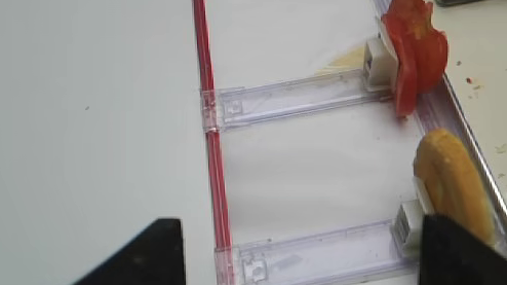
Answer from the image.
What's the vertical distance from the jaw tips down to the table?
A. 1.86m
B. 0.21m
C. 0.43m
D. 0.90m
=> B.
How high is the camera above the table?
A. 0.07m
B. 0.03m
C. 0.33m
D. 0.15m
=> C.
